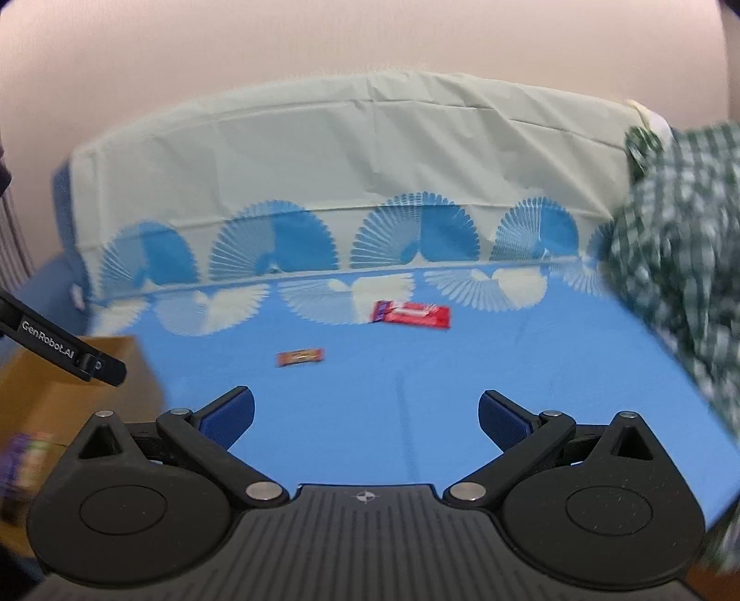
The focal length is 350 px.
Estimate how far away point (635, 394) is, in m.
0.41
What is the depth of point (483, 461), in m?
0.37
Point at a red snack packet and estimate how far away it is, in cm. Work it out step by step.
Pixel: (415, 314)
Edge pixels: (373, 310), (449, 317)
Span in the image = sqrt((449 - 373)**2 + (317 - 310)**2) = 76 px
Physical span ~ 13.9 cm
Depth = focal length * physical span / span in the image = 350 * 13.9 / 76 = 64.0 cm
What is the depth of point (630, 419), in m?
0.07
